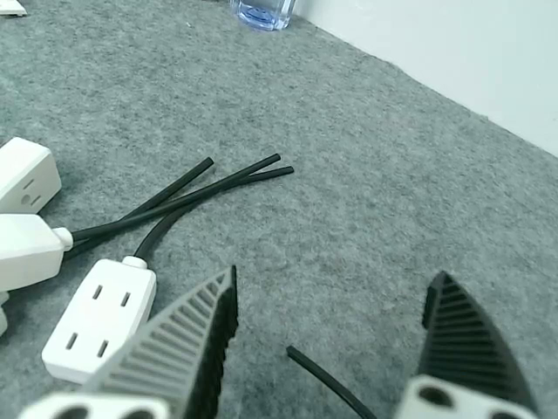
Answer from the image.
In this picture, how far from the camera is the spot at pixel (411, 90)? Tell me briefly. The spot at pixel (411, 90) is at a depth of 36.4 centimeters.
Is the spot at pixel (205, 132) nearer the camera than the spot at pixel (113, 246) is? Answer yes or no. no
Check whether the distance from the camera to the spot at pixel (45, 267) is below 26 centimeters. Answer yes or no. yes
